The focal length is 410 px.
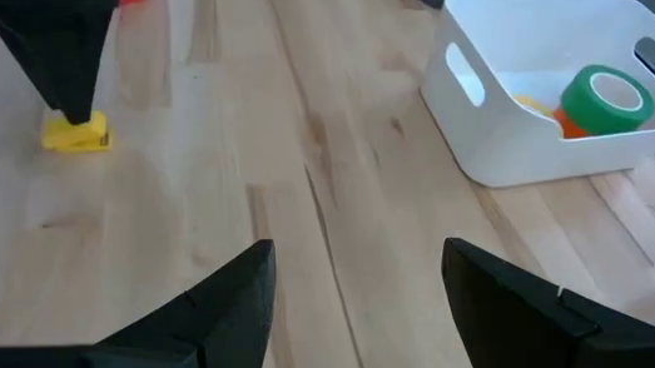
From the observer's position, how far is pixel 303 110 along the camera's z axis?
32.9 centimetres

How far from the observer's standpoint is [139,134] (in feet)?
0.955

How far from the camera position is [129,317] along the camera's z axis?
0.714 ft

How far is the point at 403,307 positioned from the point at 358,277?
0.032 meters

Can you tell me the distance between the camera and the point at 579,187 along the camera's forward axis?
0.324 meters

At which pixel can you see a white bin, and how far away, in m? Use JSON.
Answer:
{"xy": [482, 144], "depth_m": 0.283}

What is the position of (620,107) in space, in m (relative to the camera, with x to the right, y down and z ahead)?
(0.224, -0.059, 0.308)

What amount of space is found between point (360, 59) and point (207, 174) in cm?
18.5

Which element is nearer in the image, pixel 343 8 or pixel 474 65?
pixel 474 65

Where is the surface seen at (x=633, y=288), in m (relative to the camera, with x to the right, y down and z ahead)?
(0.212, 0.072, 0.276)

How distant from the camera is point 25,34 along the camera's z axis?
7.98 inches

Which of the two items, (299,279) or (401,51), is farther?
(401,51)

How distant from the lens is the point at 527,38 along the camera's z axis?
366 mm

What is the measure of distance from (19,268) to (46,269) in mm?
14

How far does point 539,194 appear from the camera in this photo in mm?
313

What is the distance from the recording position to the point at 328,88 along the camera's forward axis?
34.8cm

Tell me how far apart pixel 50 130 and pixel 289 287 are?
184 millimetres

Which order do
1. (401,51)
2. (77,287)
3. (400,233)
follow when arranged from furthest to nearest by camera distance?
(401,51) → (400,233) → (77,287)
